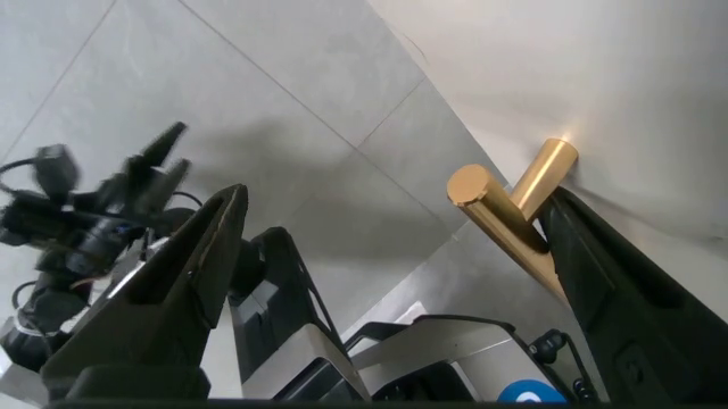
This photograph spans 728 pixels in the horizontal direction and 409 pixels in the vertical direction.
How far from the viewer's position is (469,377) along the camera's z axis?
0.556 m

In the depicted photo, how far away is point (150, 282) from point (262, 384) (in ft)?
1.526

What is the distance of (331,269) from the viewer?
0.870m

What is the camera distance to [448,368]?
0.581 metres

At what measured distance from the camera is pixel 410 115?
0.658 metres

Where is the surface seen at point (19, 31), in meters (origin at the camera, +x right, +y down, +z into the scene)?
(-0.407, -0.206, 0.437)

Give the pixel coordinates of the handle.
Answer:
[507, 216]

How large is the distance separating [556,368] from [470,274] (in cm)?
34.4

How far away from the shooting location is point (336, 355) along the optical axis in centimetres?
46.7

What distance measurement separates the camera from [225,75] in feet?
1.726

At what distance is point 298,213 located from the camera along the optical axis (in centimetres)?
73.3

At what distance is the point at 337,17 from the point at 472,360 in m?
0.545

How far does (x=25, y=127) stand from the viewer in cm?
49.9

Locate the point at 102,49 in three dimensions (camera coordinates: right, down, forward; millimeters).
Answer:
(-333, -198, 470)

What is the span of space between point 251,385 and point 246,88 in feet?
1.382

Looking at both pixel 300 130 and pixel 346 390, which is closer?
pixel 346 390
